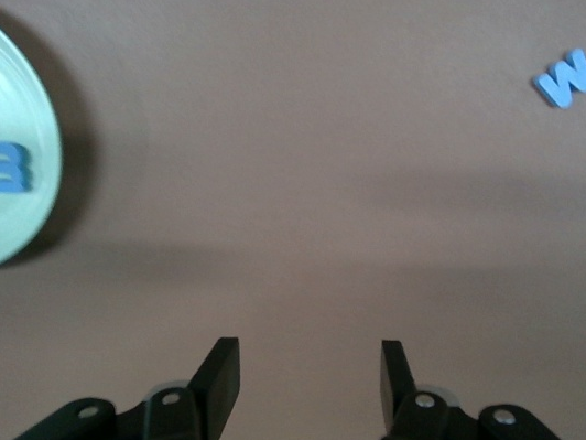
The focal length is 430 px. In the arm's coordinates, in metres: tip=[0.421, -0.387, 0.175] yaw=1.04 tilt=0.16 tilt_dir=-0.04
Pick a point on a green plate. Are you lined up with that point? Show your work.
Green plate: pixel (20, 138)
Where the gripper would land: (305, 237)
Offset right in the picture ≈ -0.199 m
Offset up in the picture ≈ 0.085 m
Picture right, in the arm's axes = (cos(yaw), sin(yaw)) = (cos(1.04), sin(1.04)) = (0.506, 0.862)
Picture up, in the arm's axes = (-sin(yaw), cos(yaw)) = (-0.862, 0.506)
Move = offset right * picture right + offset up * picture up = -0.199 * (0.506, 0.862) + 0.085 * (-0.862, 0.506) = (-0.174, -0.129) m
New position = tip + move = (0.421, -0.387) + (-0.174, -0.129) = (0.247, -0.516) m
Distance to move = sqrt((-0.174)^2 + (-0.129)^2) = 0.217 m
Lined up (within 0.02 m)? 0.217 >= 0.02, so no
